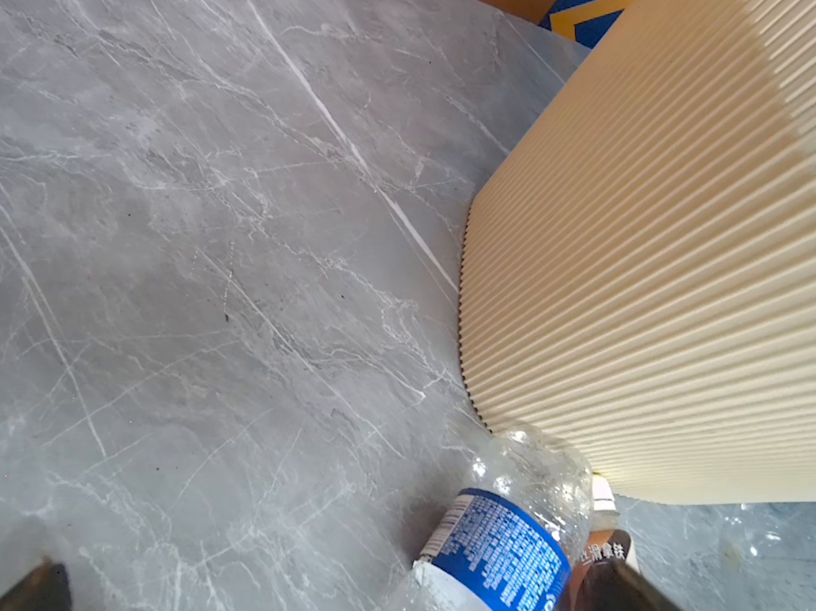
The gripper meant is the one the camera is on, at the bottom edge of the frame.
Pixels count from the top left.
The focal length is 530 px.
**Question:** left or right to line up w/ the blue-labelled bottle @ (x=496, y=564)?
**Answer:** The blue-labelled bottle @ (x=496, y=564)? right.

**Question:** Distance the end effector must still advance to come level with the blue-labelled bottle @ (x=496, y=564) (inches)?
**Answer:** About 3.6 inches along the axis.

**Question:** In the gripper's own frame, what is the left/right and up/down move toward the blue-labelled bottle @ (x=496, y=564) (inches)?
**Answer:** Move 2.8 inches to the right and 4.4 inches down.

